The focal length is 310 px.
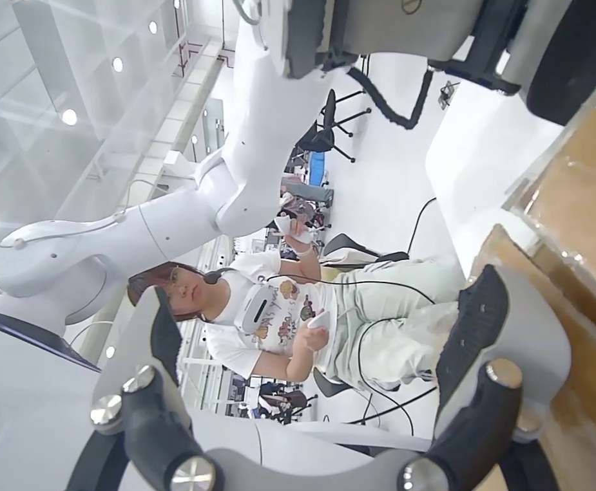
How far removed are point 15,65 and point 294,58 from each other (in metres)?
4.89

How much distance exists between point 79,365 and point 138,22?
617.4 centimetres

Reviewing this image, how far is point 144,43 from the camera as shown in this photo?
510.8 cm

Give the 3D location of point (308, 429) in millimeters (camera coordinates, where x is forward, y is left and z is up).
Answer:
(427, -11, -272)

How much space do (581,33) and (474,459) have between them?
150 mm

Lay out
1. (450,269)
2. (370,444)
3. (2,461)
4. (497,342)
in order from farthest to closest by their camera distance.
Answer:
(450,269) → (370,444) → (2,461) → (497,342)

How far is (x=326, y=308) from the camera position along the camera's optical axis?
1.01 metres

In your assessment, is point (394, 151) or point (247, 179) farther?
point (394, 151)

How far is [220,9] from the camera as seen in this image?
5.73 metres

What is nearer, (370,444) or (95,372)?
(95,372)

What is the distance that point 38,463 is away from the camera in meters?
0.25

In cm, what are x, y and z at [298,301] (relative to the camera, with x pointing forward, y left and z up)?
(105.0, 0.8, -19.5)

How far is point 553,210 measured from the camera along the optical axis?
3.67 inches

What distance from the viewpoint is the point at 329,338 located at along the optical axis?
96.7 cm

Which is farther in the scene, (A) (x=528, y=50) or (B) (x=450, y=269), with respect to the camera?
(B) (x=450, y=269)

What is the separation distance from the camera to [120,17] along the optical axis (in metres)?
4.59

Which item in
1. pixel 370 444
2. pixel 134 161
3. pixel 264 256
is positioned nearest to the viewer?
pixel 370 444

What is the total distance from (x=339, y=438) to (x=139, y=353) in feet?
1.40

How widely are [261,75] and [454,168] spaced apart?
0.34 m

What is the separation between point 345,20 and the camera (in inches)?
4.61

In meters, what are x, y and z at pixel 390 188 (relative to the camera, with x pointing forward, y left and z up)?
(2.365, -0.690, 0.434)

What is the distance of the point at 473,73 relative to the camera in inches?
5.22

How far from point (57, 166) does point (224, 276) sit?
4.24 metres
